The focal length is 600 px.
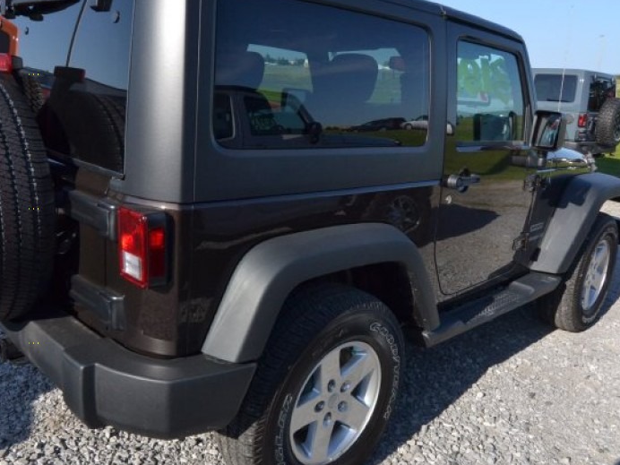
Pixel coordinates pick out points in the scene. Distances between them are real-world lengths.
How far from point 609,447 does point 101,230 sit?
8.47 ft

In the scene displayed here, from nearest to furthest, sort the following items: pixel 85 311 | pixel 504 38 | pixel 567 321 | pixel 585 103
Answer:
1. pixel 85 311
2. pixel 504 38
3. pixel 567 321
4. pixel 585 103

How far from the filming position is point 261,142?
2.04 m

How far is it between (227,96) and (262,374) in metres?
0.95

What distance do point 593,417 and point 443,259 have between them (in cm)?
123

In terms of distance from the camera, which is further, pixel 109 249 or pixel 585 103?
pixel 585 103

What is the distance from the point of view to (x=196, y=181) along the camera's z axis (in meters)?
1.85

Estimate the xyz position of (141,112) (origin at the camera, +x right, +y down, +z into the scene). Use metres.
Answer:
(-0.52, -0.37, 1.84)

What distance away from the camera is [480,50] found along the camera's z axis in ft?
10.3

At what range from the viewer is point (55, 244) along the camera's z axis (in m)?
2.21

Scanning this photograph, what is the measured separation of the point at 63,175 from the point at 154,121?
65cm

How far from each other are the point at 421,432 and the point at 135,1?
2.28m

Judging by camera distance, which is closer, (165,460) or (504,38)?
(165,460)

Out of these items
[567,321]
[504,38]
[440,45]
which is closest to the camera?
[440,45]

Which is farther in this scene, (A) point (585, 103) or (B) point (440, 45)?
(A) point (585, 103)

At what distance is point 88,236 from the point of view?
6.98ft

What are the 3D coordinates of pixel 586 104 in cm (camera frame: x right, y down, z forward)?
(514, -238, 1122)

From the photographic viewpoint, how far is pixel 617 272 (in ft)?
18.6

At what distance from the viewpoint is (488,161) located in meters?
3.15

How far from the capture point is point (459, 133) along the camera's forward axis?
2.93 meters

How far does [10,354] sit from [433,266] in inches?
76.1

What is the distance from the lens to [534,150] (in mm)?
3456

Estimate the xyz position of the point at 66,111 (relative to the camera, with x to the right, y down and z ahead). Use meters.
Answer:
(-0.90, -0.44, 2.21)
